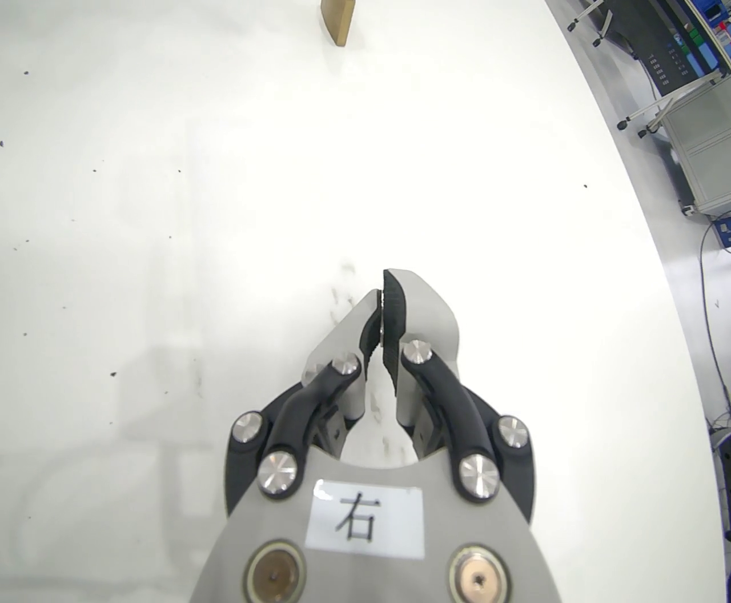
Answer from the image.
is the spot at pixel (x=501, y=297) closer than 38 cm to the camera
yes
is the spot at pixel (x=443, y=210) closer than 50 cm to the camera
yes
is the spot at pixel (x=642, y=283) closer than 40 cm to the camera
yes
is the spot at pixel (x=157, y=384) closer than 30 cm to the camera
yes
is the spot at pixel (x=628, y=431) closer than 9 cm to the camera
no
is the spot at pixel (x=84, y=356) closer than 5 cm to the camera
no
